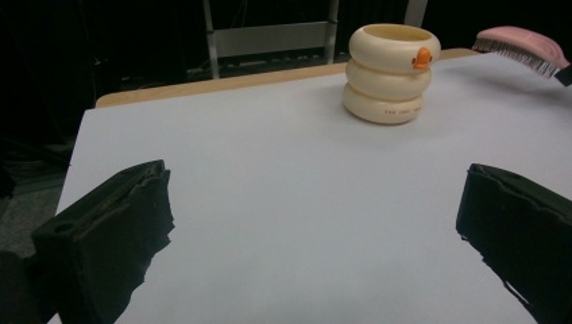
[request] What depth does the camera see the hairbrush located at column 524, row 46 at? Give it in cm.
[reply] 42.2cm.
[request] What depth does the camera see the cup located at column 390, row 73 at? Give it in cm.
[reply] 32.5cm.
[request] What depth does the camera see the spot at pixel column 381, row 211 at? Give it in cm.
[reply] 24.9cm.
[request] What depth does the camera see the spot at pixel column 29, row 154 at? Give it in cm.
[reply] 112.3cm.
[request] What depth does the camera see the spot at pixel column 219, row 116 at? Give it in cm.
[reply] 37.3cm.
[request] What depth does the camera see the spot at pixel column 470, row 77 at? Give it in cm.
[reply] 50.1cm.
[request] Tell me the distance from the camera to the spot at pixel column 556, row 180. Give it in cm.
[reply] Around 28.6cm.
